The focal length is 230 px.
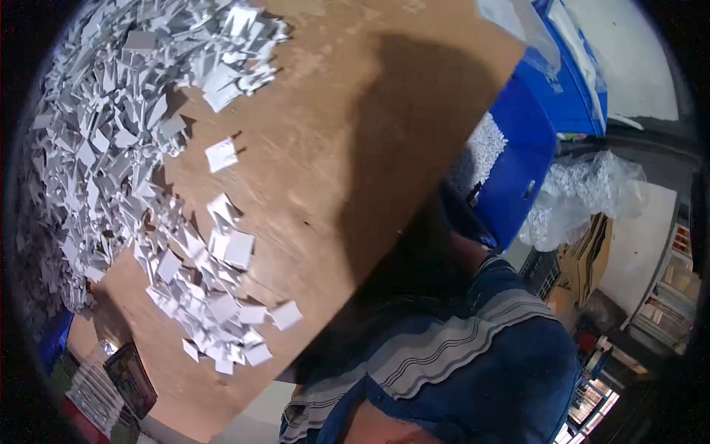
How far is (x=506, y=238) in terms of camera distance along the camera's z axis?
72.5 cm

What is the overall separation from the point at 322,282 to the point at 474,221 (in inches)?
30.62

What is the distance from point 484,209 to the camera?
33.26 inches

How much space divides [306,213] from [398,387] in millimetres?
226

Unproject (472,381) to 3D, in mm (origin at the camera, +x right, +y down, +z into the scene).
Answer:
(128, 181, 187)

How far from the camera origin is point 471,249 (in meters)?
0.519

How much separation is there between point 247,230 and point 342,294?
118mm

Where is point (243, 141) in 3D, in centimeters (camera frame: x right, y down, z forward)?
(-10.3, -7.1, 17.3)

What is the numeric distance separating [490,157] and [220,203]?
1071 mm

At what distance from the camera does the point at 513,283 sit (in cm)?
31.0

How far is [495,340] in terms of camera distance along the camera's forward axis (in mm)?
203

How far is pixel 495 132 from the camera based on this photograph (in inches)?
34.56

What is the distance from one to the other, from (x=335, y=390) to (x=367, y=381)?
5.6 centimetres

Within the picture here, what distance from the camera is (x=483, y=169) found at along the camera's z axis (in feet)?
2.950

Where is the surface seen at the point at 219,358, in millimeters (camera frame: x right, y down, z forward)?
(-166, 161, 194)

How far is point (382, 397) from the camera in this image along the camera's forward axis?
0.216 meters

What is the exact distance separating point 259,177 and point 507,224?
866 mm

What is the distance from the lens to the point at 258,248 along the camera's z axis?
0.199m
